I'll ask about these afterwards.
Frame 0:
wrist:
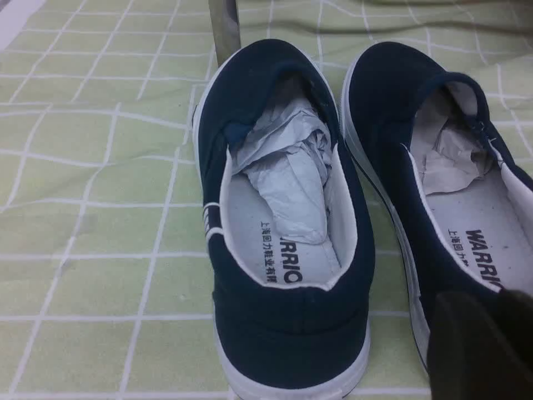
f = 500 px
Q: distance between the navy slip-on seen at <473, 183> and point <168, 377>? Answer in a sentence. The distance of the navy slip-on seen at <473, 183> from point <168, 377> is about 7.8 in.
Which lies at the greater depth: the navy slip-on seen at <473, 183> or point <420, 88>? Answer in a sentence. Between point <420, 88> and the navy slip-on seen at <473, 183>, the one that lies farther from the camera is the navy slip-on seen at <473, 183>.
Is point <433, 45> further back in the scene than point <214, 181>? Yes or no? yes
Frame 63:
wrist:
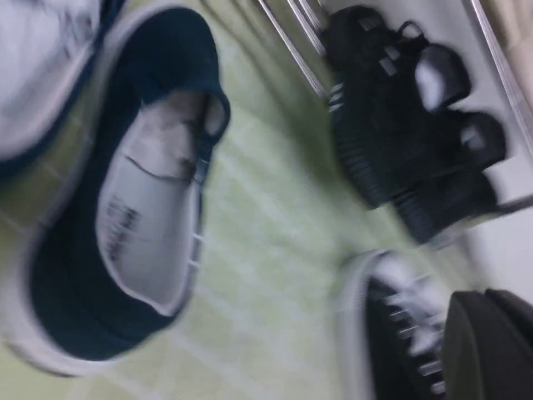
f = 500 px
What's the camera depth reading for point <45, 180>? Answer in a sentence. The z-distance from the camera to point <45, 180> is 11.1 in.
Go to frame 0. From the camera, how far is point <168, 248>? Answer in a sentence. Looking through the camera, point <168, 248> is about 11.5 in away.
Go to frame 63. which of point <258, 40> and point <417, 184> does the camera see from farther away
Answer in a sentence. Of the two, point <258, 40> and point <417, 184>, the farther is point <258, 40>.
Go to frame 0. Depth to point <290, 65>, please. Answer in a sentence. Along the camera's viewing axis, point <290, 65> is 9.7 in out.
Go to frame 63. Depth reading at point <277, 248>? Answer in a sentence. Looking through the camera, point <277, 248> is about 17.2 in away.
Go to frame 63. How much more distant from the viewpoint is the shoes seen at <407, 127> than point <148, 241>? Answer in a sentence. Depth-wise, the shoes seen at <407, 127> exceeds point <148, 241> by 6.5 in.
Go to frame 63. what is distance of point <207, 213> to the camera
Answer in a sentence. Point <207, 213> sits 14.9 in from the camera.
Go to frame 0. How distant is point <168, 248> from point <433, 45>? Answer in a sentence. Measured point to point, point <433, 45> and point <168, 248> are 12.2 in apart.
